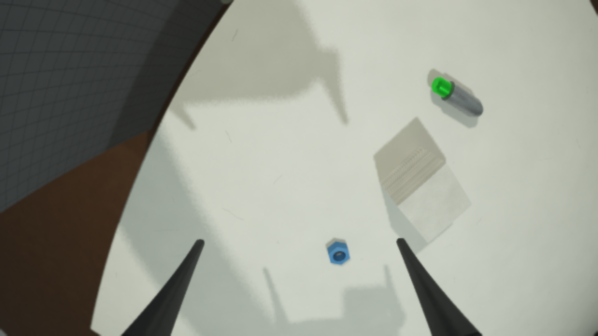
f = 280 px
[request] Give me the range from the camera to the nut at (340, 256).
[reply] 26.1 centimeters
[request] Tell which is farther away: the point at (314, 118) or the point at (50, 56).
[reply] The point at (50, 56)
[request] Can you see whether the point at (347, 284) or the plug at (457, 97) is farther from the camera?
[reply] The point at (347, 284)
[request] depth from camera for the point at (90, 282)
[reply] 133.3 centimeters
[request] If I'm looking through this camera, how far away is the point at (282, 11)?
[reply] 19.3 centimeters
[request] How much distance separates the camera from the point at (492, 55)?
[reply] 20.3 centimeters
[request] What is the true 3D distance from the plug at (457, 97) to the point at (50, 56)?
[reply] 56.1 centimeters
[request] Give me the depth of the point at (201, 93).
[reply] 21.2 centimeters
